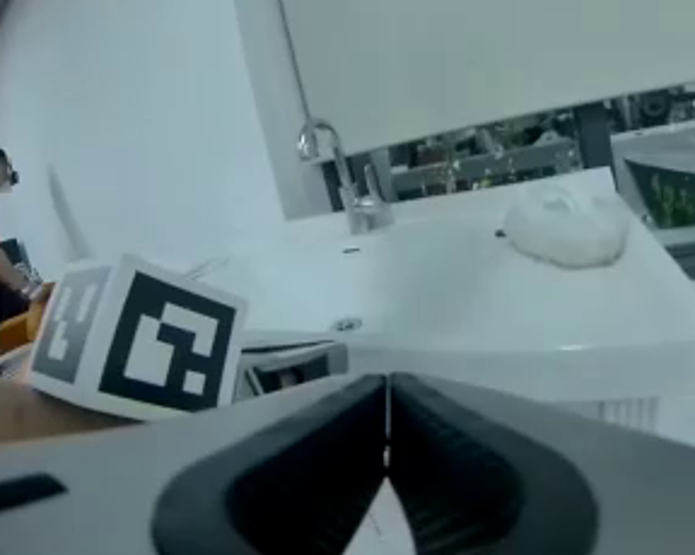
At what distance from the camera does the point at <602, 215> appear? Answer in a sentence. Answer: Relative to the camera, the point at <602, 215> sits at a depth of 0.356 m.
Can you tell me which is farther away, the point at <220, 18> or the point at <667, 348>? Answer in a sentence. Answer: Between the point at <667, 348> and the point at <220, 18>, the one that lies farther from the camera is the point at <220, 18>.
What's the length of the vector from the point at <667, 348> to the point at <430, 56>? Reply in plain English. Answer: Straight-line distance, the point at <667, 348> to the point at <430, 56>: 0.829 m.
